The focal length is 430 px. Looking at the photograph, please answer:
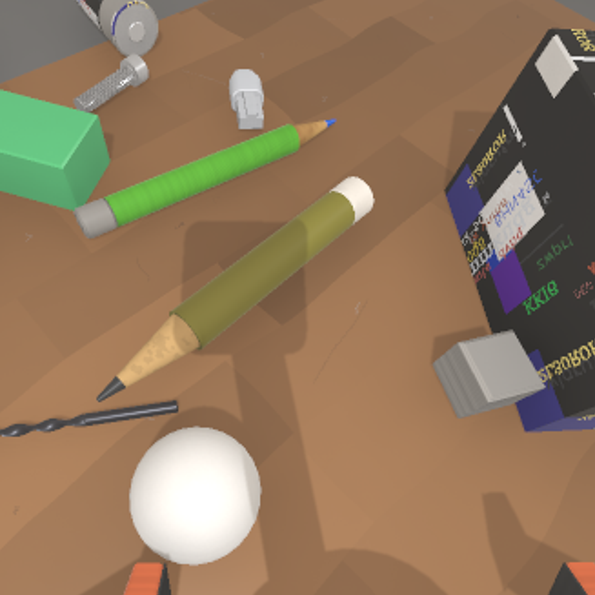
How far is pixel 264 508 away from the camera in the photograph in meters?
0.132

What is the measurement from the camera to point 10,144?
160 mm

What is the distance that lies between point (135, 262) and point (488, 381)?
137 mm

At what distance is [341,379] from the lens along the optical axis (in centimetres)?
16.0

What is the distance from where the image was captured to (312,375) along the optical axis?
0.522 ft

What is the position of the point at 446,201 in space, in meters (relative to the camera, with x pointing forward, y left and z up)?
(0.219, -0.069, 0.044)

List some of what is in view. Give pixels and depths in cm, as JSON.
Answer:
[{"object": "block", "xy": [486, 373], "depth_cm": 14.7}, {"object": "marker", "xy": [246, 282], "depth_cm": 15.5}, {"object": "ball", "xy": [195, 495], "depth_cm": 9.8}]

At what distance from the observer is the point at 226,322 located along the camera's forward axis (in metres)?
0.152

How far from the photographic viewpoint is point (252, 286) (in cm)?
15.6

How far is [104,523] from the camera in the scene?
4.75 inches

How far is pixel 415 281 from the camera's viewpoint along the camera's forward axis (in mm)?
190

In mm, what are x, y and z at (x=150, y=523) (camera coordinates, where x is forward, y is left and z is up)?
(98, 36, -56)

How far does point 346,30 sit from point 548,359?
0.229 metres
